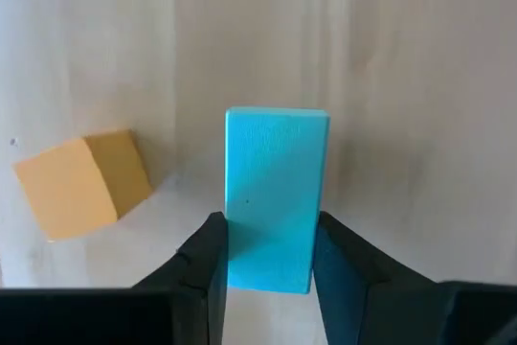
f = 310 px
### Pick the orange cube at column 81, row 182 as your reference: is the teal bar to the left or to the right in the frame?
right

### Is the orange cube at column 81, row 182 more than 7cm in width? Yes or no?
No.

